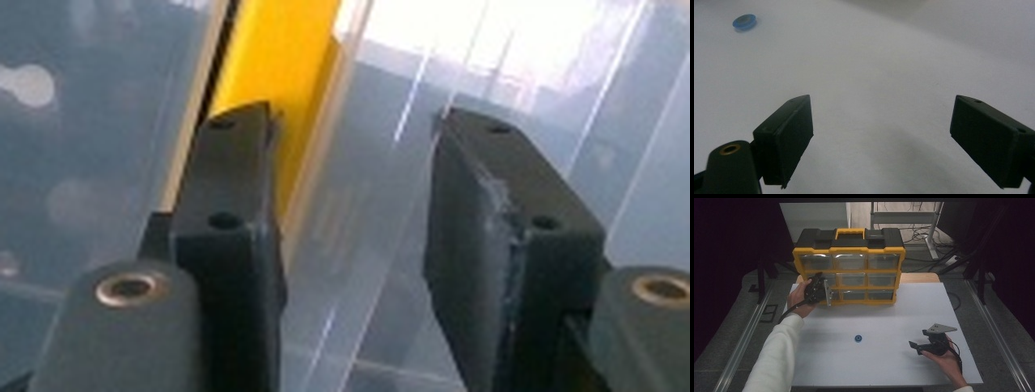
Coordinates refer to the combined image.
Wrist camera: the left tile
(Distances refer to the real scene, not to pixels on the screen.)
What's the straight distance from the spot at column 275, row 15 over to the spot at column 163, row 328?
4.6 cm.
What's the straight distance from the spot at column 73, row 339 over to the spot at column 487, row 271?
4.6 cm.
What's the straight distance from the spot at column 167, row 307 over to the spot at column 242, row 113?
3.4 cm.
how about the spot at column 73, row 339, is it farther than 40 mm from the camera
Yes.
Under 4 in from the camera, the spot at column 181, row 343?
Yes.
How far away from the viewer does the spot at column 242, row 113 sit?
9.9 cm.
